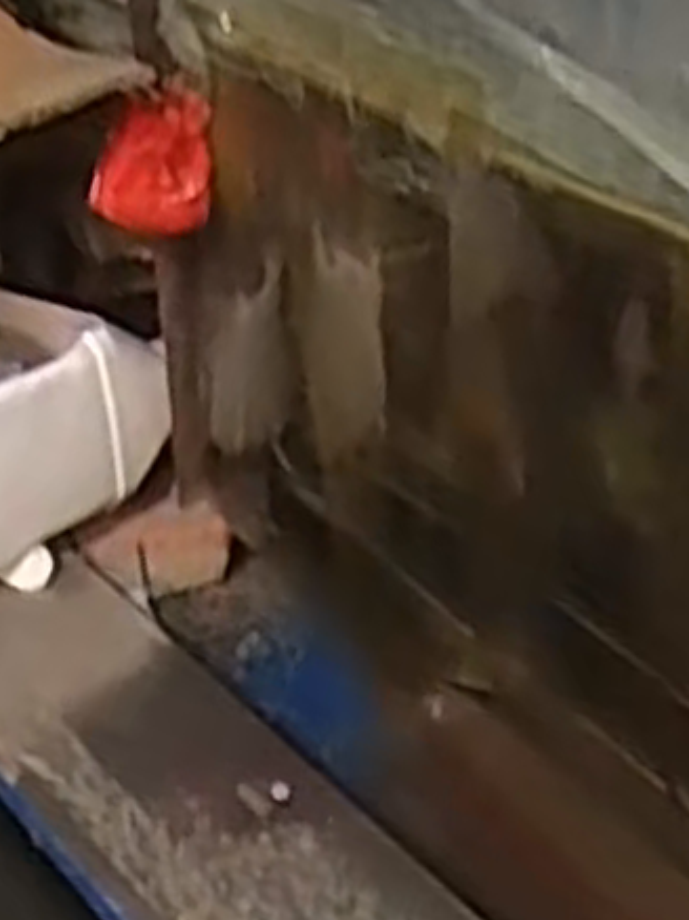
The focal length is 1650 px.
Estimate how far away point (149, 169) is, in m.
0.845
